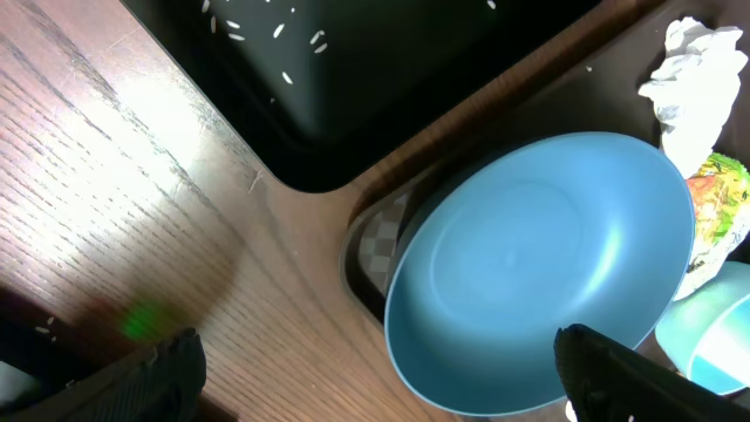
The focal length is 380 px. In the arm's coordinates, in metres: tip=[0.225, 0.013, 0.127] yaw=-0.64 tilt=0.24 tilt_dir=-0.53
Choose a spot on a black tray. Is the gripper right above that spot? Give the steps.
Black tray: pixel (391, 77)
Going straight down, the gripper lands at: (328, 200)
Gap right in the image: about 0.040 m
Gap up in the image: about 0.051 m
Image right, in the arm's axes = (cos(yaw), sin(yaw)) = (cos(-0.64), sin(-0.64)) = (0.802, -0.597)
Image up, in the arm's axes = (-sin(yaw), cos(yaw)) = (0.597, 0.802)
Move = gap right * image right + gap up * image up = 0.040 * (0.802, -0.597) + 0.051 * (0.597, 0.802) = (0.063, 0.017) m
Target = tip + move = (0.225, 0.013) + (0.063, 0.017) = (0.288, 0.030) m
Length of the move = sqrt(0.063^2 + 0.017^2) = 0.065 m
Lined up (within 0.02 m)? 0.065 >= 0.02, so no
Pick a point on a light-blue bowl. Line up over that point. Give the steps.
Light-blue bowl: pixel (551, 246)
Going straight down, the gripper lands at: (328, 200)
Gap right in the image: about 0.159 m
Gap up in the image: about -0.063 m
Image right, in the arm's axes = (cos(yaw), sin(yaw)) = (cos(-0.64), sin(-0.64)) = (0.802, -0.597)
Image up, in the arm's axes = (-sin(yaw), cos(yaw)) = (0.597, 0.802)
Move = gap right * image right + gap up * image up = 0.159 * (0.802, -0.597) + (-0.063) * (0.597, 0.802) = (0.090, -0.145) m
Target = tip + move = (0.225, 0.013) + (0.090, -0.145) = (0.315, -0.132) m
Length of the move = sqrt(0.090^2 + (-0.145)^2) = 0.171 m
Lined up before moving (within 0.02 m)? 0.171 >= 0.02, so no
